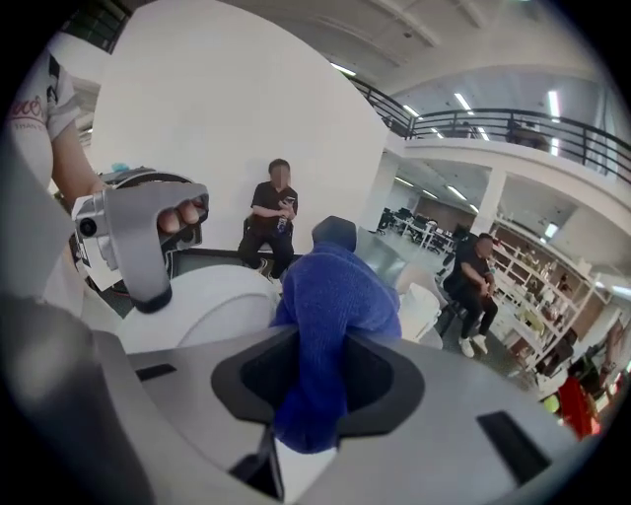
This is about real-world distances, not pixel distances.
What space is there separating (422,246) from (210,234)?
23.619 ft

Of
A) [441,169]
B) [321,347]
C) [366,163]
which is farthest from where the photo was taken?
[441,169]

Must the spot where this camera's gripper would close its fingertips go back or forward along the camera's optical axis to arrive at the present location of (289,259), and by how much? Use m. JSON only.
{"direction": "forward", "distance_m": 1.230}

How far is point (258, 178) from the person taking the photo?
4.551ft

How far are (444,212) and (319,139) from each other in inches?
283.18

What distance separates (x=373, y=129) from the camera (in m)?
1.480

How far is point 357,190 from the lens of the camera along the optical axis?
1809 mm

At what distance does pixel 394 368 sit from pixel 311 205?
1759 millimetres

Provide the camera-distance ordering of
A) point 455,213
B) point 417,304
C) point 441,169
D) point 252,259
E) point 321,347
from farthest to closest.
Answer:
1. point 455,213
2. point 441,169
3. point 252,259
4. point 417,304
5. point 321,347

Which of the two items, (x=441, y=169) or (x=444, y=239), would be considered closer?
(x=441, y=169)

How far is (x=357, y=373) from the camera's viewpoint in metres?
0.076

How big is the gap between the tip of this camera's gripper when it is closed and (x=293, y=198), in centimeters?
150.4

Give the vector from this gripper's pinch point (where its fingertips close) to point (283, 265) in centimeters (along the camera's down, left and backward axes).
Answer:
(7.7, 32.2, -125.8)

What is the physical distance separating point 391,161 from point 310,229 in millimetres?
4244

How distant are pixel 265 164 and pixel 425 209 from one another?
774.4 cm

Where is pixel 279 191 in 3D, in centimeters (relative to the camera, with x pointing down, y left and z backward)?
(-59.3, 38.5, -138.2)

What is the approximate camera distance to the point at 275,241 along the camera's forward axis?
134.3 cm

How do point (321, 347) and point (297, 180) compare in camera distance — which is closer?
point (321, 347)

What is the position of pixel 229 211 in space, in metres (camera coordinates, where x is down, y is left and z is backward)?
(-0.431, 0.953, -1.420)

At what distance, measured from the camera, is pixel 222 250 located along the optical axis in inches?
61.68

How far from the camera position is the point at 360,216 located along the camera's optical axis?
6.540ft

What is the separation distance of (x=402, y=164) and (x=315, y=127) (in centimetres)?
393.1

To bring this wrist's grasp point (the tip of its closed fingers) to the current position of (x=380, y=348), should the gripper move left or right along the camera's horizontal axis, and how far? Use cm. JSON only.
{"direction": "right", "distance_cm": 4.2}

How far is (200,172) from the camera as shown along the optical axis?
1.143 meters

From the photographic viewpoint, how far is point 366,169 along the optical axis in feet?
5.597

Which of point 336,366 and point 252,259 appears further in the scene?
point 252,259

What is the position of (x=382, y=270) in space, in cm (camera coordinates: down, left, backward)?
(33.6, -113.3, -252.9)
